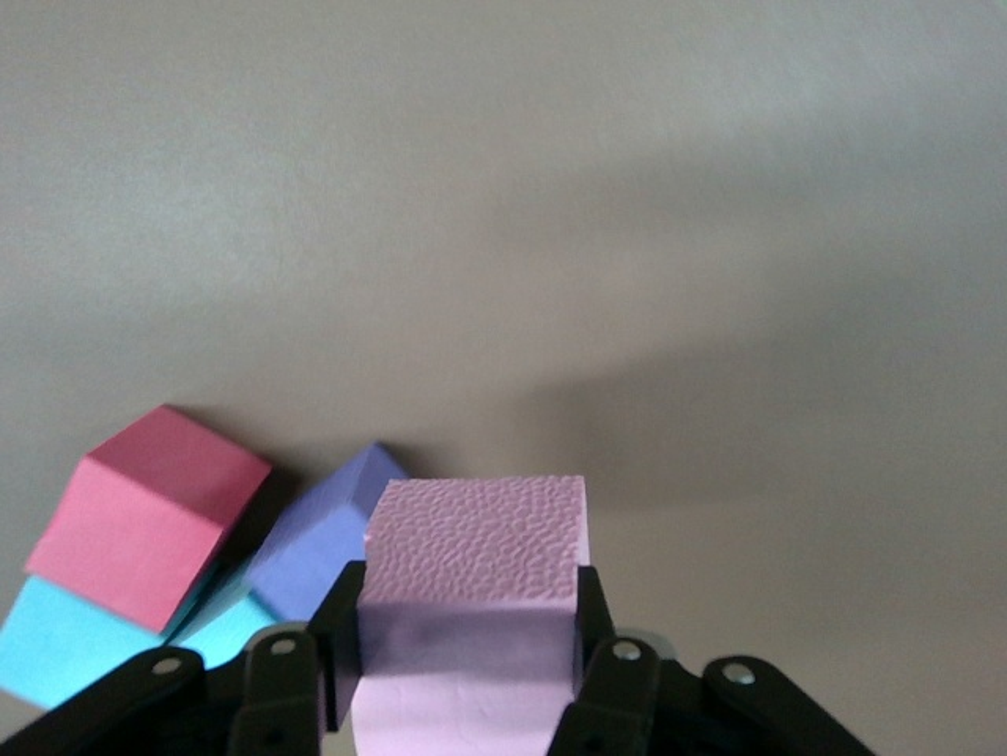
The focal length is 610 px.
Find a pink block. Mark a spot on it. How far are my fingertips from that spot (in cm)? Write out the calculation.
Where the fingertips would meet: pixel (470, 615), depth ~ 16.4 cm
Pink block: pixel (466, 605), depth ~ 13.5 cm
Forward = object depth - fingertip depth = 13.5 - 16.4 = -2.9 cm
Right of the fingertips ~ 0.1 cm
Down from the fingertips ~ -1.3 cm
Straight-line distance = sqrt(forward**2 + right**2 + down**2) = sqrt((-2.9)**2 + 0.1**2 + (-1.3)**2) = 3.2 cm
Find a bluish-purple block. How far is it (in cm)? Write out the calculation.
Position in the image: (317, 536)
Edges: (263, 602), (391, 458)
Span in the image = sqrt((391 - 263)**2 + (602 - 458)**2) = 193 px
Physical span ~ 8.1 cm
Depth = focal length * physical span / span in the image = 610 * 8.1 / 193 = 25.6 cm
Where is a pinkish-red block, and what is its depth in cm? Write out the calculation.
Position in the image: (151, 503)
Edges: (72, 475), (213, 553)
Span in the image = sqrt((213 - 72)**2 + (553 - 475)**2) = 161 px
Physical span ~ 6.0 cm
Depth = focal length * physical span / span in the image = 610 * 6.0 / 161 = 22.7 cm
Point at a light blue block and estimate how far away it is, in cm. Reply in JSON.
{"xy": [60, 641], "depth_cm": 25.6}
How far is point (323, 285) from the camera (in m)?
0.27
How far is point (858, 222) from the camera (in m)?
0.27
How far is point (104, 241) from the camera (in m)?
0.26
